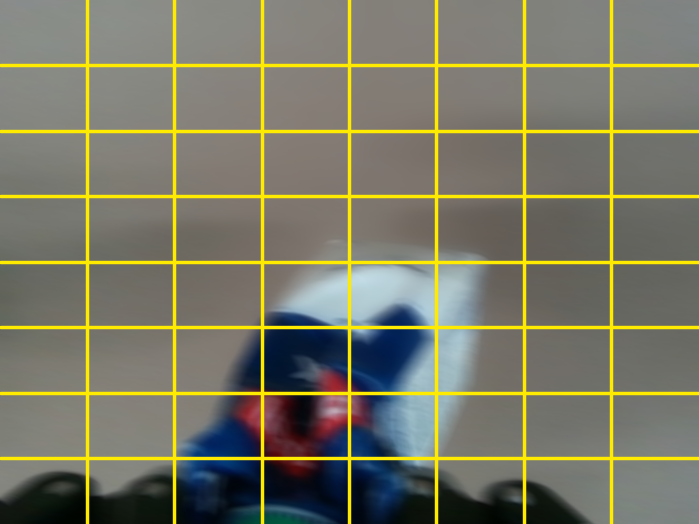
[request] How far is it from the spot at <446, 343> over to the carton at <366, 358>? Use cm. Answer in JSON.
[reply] {"value_cm": 7}
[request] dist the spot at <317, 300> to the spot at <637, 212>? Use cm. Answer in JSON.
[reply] {"value_cm": 37}
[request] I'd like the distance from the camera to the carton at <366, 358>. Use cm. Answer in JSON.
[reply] {"value_cm": 15}
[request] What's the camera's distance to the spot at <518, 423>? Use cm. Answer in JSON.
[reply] {"value_cm": 53}
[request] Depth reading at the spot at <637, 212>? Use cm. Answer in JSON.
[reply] {"value_cm": 44}
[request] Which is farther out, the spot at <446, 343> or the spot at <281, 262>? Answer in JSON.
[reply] {"value": "spot at <281, 262>"}
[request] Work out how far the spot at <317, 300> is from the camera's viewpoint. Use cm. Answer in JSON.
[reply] {"value_cm": 18}
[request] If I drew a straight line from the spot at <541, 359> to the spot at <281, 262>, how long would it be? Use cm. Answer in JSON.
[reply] {"value_cm": 25}
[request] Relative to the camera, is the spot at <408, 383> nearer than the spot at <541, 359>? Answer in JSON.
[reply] {"value": true}
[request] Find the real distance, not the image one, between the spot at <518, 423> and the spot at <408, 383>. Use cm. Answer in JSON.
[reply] {"value_cm": 41}
